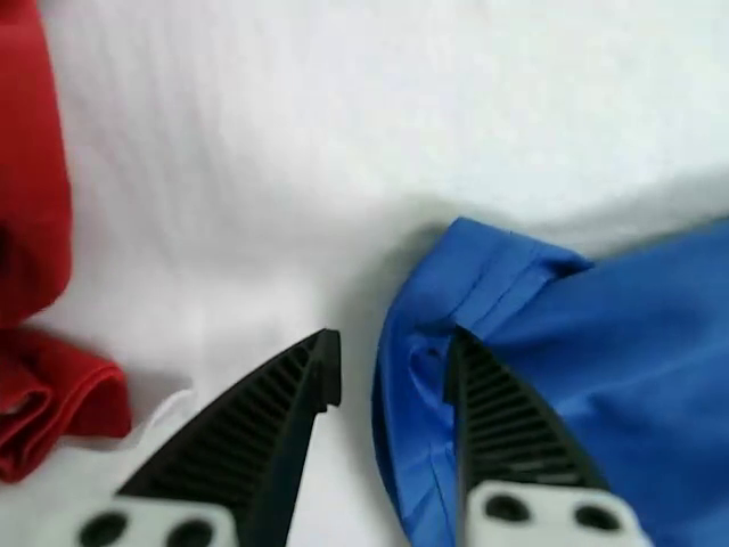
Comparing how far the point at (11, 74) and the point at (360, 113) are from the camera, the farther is the point at (360, 113).
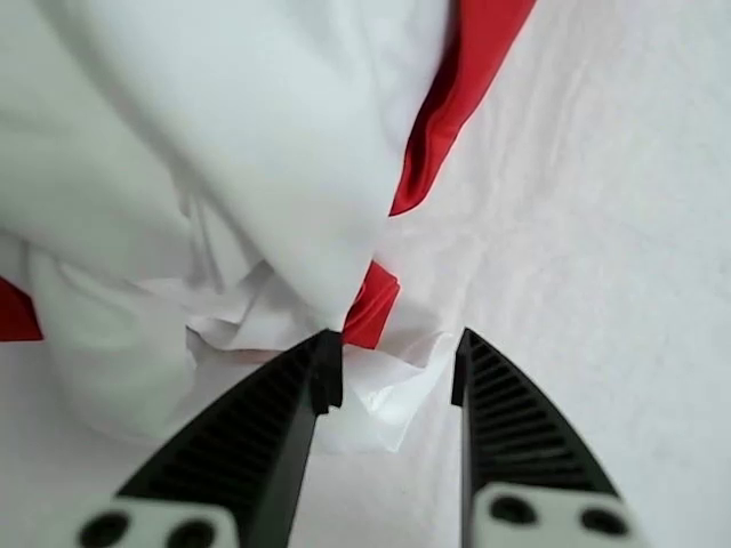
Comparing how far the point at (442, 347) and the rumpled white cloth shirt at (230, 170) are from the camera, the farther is the point at (442, 347).
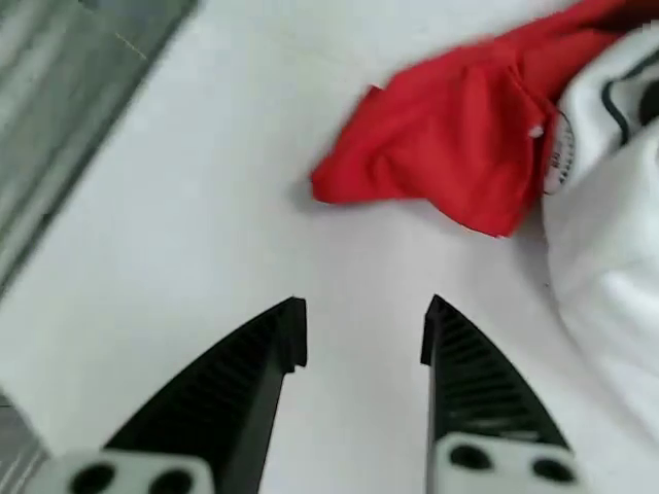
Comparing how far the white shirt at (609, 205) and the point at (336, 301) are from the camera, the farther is the point at (336, 301).
